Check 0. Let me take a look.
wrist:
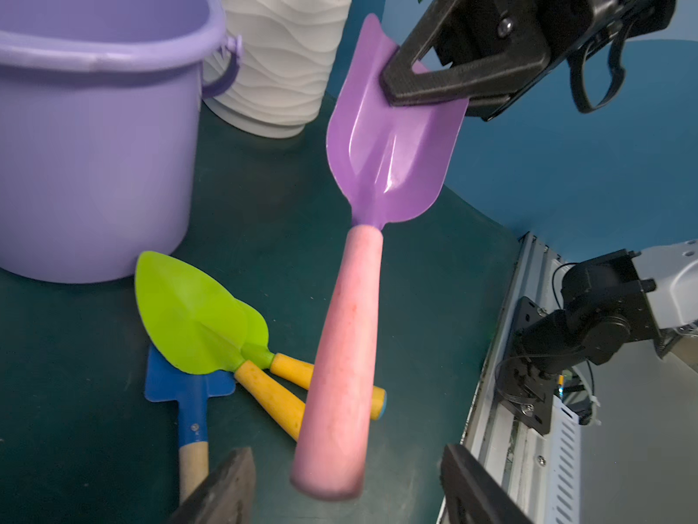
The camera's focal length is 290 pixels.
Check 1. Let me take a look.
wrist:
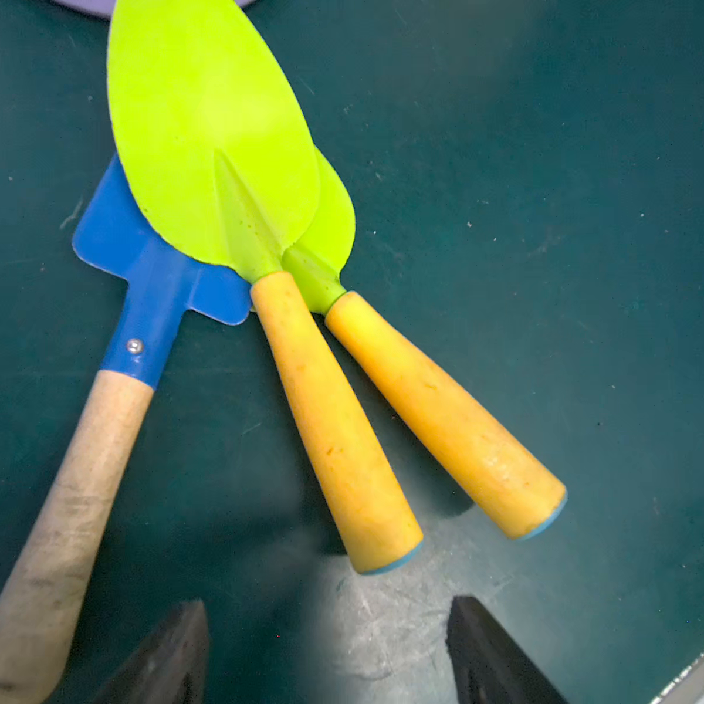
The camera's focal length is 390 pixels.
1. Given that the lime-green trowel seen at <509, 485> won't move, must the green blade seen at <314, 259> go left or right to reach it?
right
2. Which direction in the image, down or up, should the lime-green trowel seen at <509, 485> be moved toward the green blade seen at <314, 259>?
up
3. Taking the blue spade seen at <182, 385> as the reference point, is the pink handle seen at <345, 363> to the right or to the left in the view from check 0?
right
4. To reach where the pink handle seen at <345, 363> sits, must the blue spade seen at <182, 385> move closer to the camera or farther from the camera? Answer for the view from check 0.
closer
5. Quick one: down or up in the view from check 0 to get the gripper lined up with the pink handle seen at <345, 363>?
up
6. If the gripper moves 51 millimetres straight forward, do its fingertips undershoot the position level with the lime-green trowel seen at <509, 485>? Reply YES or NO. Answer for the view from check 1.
NO
